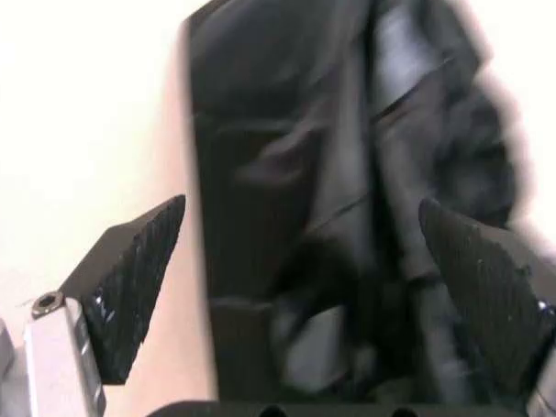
Compute the depth of the surface at (x=153, y=47) in camera coordinates.
A: 21.2 centimetres B: 12.9 centimetres
Answer: A
Work out how far the surface at (x=69, y=118) is from the camera's viewpoint.
A: 5.3 centimetres B: 10.6 centimetres C: 43.4 centimetres D: 21.5 centimetres
Answer: D
Do you think the surface at (x=53, y=89) or the surface at (x=46, y=255) is closer to the camera?
A: the surface at (x=53, y=89) B: the surface at (x=46, y=255)
Answer: A
Say the depth of the surface at (x=3, y=179).
A: 7.8 centimetres B: 21.8 centimetres C: 13.0 centimetres D: 36.6 centimetres
Answer: B
Need depth of the surface at (x=83, y=199) from the camera.
A: 3.5 centimetres B: 6.7 centimetres C: 23.9 centimetres D: 12.6 centimetres
Answer: C
How far is the surface at (x=56, y=129) from where the picture was taken?
A: 14.2 centimetres B: 32.6 centimetres C: 21.5 centimetres
Answer: C
distance from the surface at (x=56, y=129) to the surface at (x=3, y=179)?
A: 10.0 centimetres B: 19.9 centimetres C: 5.0 centimetres D: 2.5 centimetres
Answer: C
